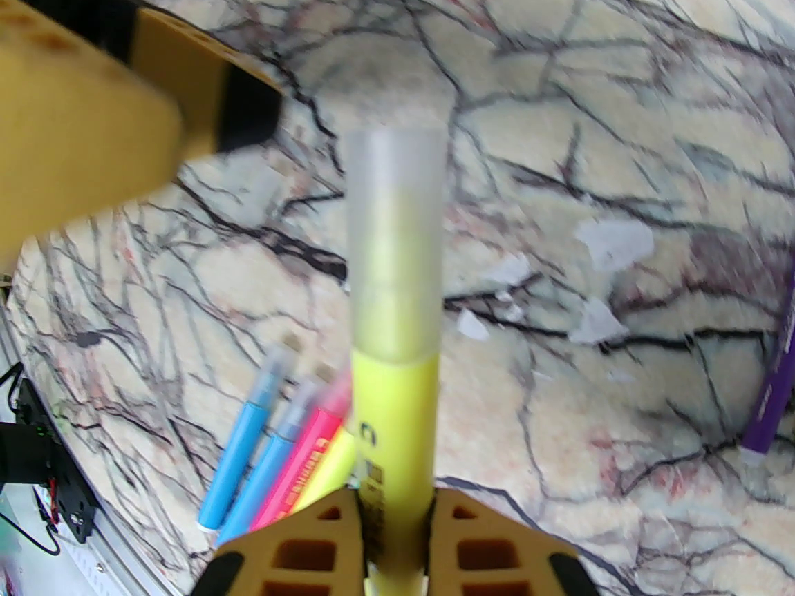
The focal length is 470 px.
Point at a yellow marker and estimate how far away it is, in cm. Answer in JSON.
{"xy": [395, 167], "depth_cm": 6.2}
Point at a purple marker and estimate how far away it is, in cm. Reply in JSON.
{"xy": [775, 391], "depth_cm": 12.9}
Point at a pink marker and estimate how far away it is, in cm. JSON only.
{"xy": [330, 413], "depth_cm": 20.8}
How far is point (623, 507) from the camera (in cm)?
15.5
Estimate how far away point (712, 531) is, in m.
0.133
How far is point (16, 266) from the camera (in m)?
0.446
